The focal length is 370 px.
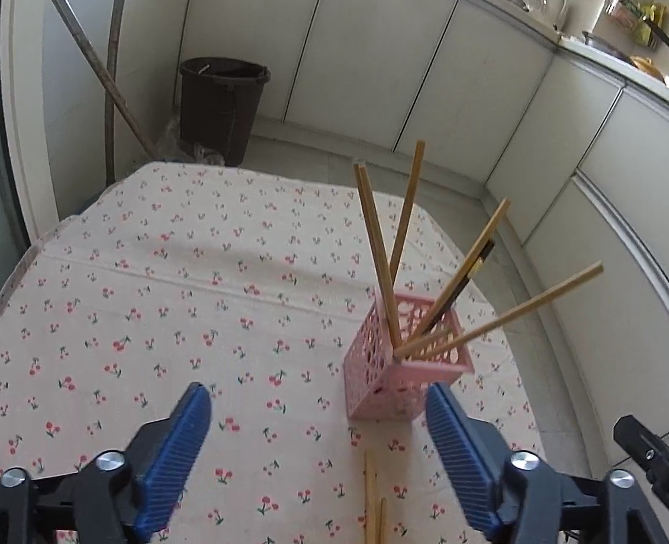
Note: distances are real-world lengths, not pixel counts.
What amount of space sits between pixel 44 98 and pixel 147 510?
65.1 cm

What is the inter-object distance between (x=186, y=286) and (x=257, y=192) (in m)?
0.203

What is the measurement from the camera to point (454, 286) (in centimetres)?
30.6

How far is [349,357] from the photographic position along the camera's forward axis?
0.349m

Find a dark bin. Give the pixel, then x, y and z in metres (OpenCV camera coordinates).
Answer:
(223, 108), at (-0.287, -0.435, 0.867)

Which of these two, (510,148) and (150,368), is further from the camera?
(510,148)

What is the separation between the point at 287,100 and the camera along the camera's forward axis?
1.129m

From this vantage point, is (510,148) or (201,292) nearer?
(201,292)

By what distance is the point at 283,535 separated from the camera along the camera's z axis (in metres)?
0.224

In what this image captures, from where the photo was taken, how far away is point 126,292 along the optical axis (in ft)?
1.100

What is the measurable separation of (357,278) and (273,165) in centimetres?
79.8

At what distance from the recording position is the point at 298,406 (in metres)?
0.311

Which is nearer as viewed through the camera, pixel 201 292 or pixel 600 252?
pixel 201 292

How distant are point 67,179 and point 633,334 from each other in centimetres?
124.0

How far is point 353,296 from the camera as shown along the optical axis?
1.402 ft

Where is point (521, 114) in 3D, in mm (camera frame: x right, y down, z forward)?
(690, -591, 1134)

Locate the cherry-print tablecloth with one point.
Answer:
(179, 313)

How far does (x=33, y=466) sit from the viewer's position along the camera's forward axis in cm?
18.5

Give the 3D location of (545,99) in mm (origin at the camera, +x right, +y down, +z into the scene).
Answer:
(735, -611, 1016)

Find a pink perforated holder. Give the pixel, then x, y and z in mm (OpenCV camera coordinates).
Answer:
[401,366], at (48, 67, 253)
